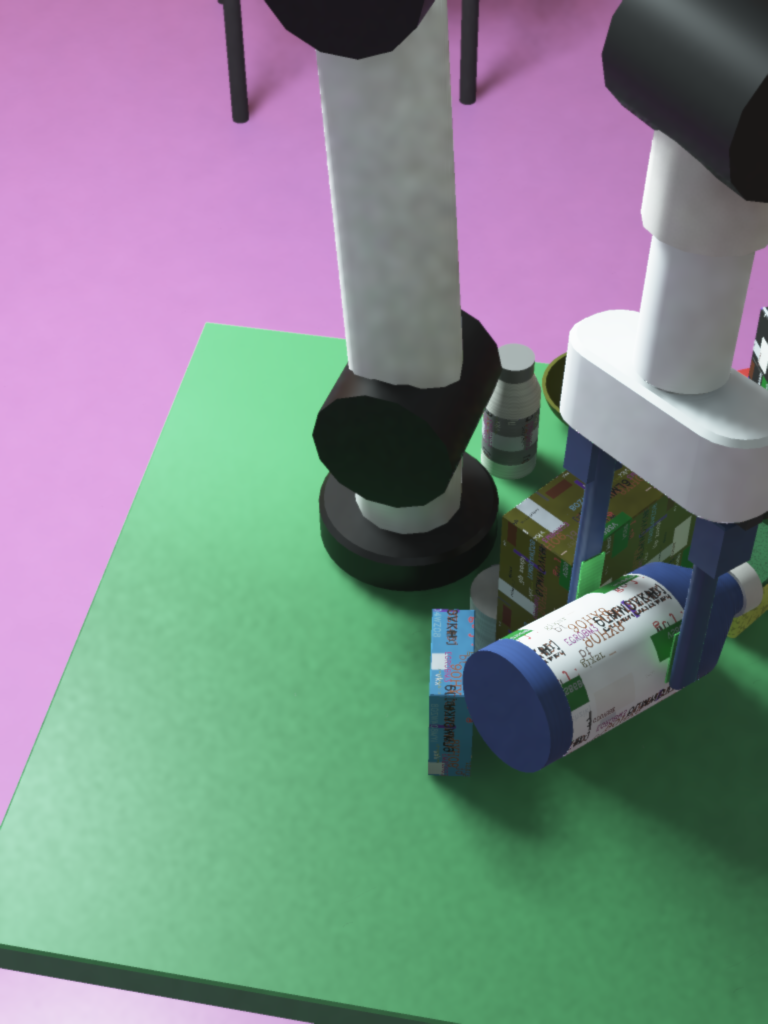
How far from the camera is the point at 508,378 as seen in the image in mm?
1286

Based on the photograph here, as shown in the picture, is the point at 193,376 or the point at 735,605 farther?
the point at 193,376

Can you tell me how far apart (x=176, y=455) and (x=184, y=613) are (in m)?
0.163

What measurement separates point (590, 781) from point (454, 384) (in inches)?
10.93

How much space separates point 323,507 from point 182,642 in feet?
0.469

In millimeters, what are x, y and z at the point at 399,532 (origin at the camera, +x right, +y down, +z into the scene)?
(11, 15, 1264)

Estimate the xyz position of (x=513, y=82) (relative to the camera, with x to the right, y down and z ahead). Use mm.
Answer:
(219, -727, 2993)

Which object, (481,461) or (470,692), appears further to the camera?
(481,461)

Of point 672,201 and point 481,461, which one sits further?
point 481,461

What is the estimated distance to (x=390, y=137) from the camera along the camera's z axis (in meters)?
1.030

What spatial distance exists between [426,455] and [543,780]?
22.7 centimetres

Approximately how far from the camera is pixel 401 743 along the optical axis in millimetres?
1179

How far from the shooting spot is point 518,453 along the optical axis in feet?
4.368

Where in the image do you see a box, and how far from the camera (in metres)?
(449, 693), 1.100 metres

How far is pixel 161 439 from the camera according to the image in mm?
1385

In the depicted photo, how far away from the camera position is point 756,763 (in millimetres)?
1166

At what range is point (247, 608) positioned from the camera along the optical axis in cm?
126.3

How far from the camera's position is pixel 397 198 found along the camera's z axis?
1.060 m
